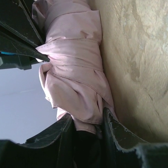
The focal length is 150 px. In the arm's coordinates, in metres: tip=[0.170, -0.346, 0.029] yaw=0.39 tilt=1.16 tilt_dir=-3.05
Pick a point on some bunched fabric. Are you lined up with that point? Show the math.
Bunched fabric: at (74, 70)
Going straight down, the gripper lands at: (115, 102)
Offset right in the picture ≈ -0.021 m
Offset up in the picture ≈ 0.035 m
Picture right, in the arm's axes = (cos(yaw), sin(yaw)) = (cos(0.39), sin(0.39)) = (0.925, 0.380)
Picture up, in the arm's axes = (-sin(yaw), cos(yaw)) = (-0.380, 0.925)
Move = offset right × picture right + offset up × picture up = -0.021 × (0.925, 0.380) + 0.035 × (-0.380, 0.925) = (-0.033, 0.024) m
New position = tip + move = (0.170, -0.346) + (-0.033, 0.024) = (0.137, -0.322) m
Length of the move = √((-0.033)² + 0.024²) = 0.041 m
Lined up (within 0.02 m)? 0.041 ≥ 0.02, so no
